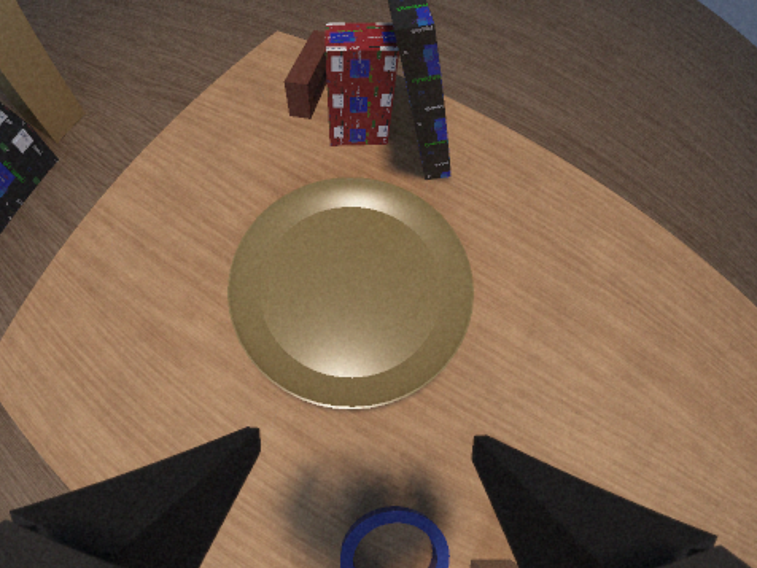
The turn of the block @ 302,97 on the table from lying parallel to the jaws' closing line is 79 deg.
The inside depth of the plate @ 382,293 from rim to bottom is 13 mm.
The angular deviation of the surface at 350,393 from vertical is 67 deg.
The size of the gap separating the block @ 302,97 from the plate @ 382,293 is 115 mm.
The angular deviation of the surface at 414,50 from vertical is 0 deg.
